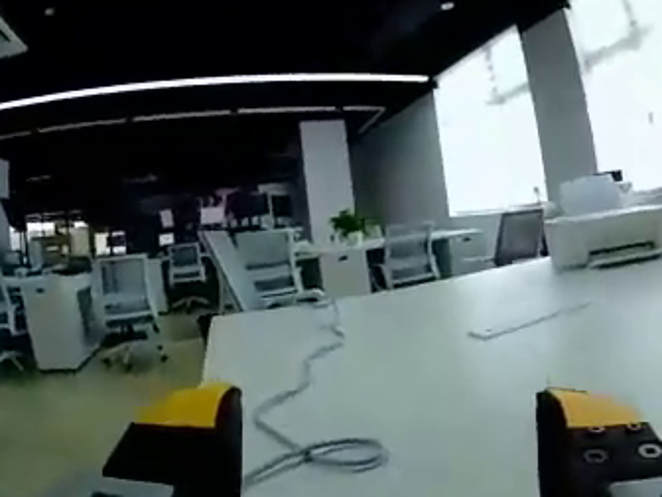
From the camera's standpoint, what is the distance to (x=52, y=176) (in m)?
4.552

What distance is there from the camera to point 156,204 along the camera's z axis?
16.642 feet

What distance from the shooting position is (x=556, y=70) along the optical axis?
2895 millimetres

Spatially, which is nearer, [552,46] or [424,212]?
[552,46]

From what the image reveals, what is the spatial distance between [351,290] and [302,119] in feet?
10.463

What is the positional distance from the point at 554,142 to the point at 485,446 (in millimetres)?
3452

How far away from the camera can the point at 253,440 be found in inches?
15.80

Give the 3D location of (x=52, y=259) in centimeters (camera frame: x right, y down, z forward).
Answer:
(-357.4, 24.4, 442.6)

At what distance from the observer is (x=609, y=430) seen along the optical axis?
74 millimetres

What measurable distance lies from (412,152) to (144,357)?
407.6 cm

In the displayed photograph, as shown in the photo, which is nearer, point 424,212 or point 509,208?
point 509,208

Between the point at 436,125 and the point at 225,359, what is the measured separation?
4649 millimetres

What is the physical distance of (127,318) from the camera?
300.3 centimetres

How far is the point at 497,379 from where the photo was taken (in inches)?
18.51

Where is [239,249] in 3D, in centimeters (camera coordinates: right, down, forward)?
(-70.7, 1.6, 315.5)

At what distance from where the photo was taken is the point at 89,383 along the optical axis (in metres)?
2.544

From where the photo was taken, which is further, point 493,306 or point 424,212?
point 424,212

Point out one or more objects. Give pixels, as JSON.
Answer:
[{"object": "loose grey cable", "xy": [318, 454]}]
